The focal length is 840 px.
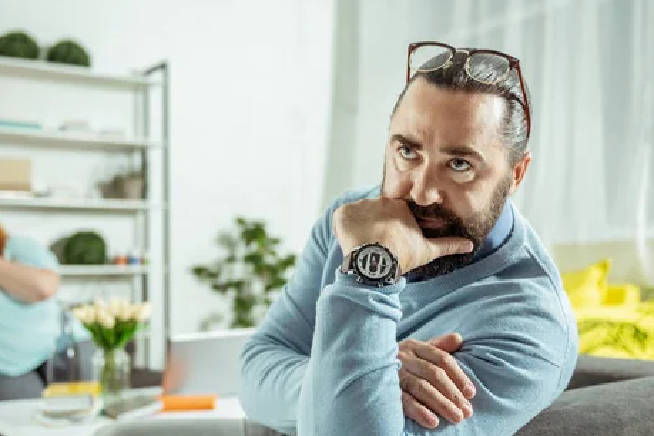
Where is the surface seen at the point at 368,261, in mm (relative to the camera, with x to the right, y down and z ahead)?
(45, 48, 926)

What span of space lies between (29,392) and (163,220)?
7.65ft

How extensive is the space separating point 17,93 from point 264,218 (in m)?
1.81

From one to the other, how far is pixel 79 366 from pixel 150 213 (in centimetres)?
239

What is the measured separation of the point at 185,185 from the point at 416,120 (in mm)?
4614

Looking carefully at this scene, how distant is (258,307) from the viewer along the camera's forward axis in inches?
217

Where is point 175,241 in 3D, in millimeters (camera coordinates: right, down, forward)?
(-985, 153, 5483)

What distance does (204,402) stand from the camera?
7.72 ft

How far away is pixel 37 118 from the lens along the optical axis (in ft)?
16.1

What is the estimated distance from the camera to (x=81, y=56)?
4.88 meters

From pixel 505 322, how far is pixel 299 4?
533 centimetres

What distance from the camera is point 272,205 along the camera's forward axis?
5860 millimetres

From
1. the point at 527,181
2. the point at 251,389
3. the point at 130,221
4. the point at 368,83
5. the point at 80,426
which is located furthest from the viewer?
the point at 130,221

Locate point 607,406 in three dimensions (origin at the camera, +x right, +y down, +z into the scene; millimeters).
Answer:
(334, 225, 1000)

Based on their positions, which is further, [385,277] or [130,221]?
[130,221]

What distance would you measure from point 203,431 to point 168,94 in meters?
4.16

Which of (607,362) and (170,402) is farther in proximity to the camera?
(170,402)

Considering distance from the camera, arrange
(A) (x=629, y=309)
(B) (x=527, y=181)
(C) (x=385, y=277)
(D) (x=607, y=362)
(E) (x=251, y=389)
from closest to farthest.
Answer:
1. (C) (x=385, y=277)
2. (E) (x=251, y=389)
3. (D) (x=607, y=362)
4. (A) (x=629, y=309)
5. (B) (x=527, y=181)

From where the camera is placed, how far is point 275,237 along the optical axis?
5.87 metres

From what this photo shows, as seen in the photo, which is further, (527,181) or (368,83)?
(368,83)

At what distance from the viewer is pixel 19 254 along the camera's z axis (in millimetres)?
3311

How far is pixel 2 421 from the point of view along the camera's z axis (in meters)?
2.24

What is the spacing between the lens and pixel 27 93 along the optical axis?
490 cm
